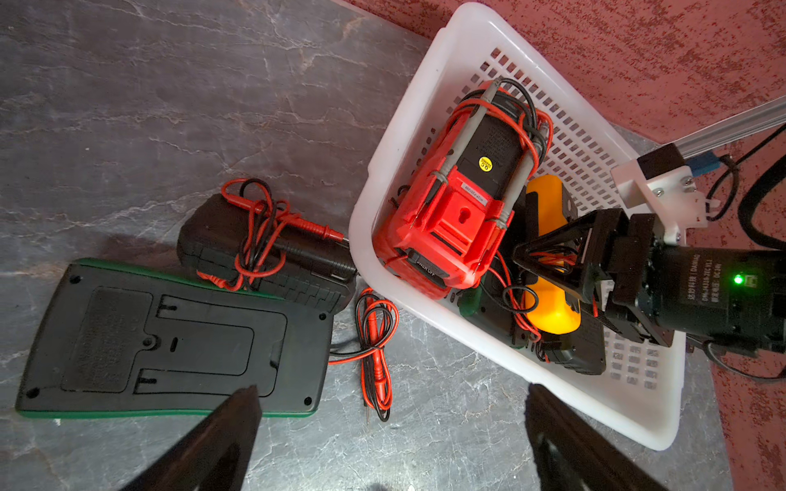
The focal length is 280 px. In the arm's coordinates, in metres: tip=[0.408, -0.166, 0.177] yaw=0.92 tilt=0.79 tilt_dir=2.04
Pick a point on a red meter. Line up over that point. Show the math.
Red meter: pixel (459, 203)
Going straight down, the gripper lands at: (323, 353)
Gap right in the image ≈ 0.082 m
Gap up in the image ≈ 0.100 m
Image right, in the arm's axes = (cos(yaw), sin(yaw)) = (cos(0.92), sin(0.92)) = (0.606, 0.796)
Image up, in the arm's axes = (-sin(yaw), cos(yaw)) = (-0.796, 0.606)
Move = gap right × image right + gap up × image up = 0.082 × (0.606, 0.796) + 0.100 × (-0.796, 0.606) = (-0.030, 0.126) m
Goal = tip + move = (0.408, -0.166) + (-0.030, 0.126) = (0.378, -0.040) m
Length of the move = √((-0.030)² + 0.126²) = 0.130 m
Lined up already (within 0.02 m)? 0.130 ≥ 0.02, so no
